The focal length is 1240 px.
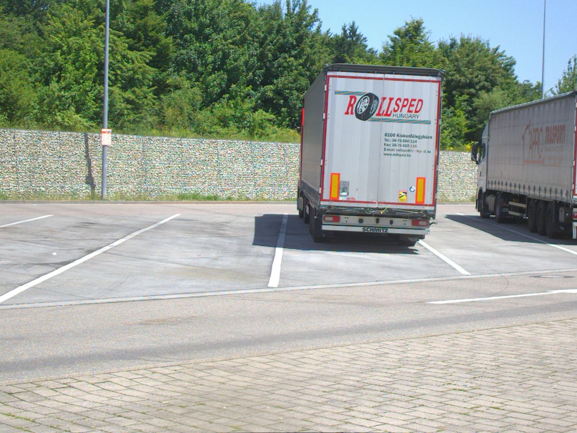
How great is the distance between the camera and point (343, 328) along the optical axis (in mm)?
13155

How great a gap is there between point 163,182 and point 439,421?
43.6 meters

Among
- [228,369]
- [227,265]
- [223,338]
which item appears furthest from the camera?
[227,265]

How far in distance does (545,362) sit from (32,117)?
40987mm

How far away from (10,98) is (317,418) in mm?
42833

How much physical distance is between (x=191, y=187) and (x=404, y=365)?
42027mm

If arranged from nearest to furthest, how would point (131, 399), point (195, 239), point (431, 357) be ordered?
point (131, 399) < point (431, 357) < point (195, 239)

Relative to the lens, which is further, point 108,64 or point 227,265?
point 108,64

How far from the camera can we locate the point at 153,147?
50464 mm

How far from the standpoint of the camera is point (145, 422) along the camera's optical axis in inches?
288

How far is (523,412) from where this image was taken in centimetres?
799

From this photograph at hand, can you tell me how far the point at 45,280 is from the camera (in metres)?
18.5

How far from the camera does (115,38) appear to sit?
5276 cm

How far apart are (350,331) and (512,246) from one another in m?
18.2

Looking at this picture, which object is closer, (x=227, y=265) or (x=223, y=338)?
(x=223, y=338)

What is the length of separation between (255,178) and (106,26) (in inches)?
371

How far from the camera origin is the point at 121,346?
1147 centimetres

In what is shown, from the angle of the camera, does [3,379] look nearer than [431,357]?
Yes

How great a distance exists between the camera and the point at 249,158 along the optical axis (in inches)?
2128

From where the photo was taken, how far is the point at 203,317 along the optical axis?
14272 millimetres

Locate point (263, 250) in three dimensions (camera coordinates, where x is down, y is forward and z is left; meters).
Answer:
(0.71, 26.09, 0.52)

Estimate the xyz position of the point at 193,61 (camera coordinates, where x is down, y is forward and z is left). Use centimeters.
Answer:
(-698, 5610, 430)

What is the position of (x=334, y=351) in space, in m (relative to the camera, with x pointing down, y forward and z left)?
(1.11, 10.18, -0.38)
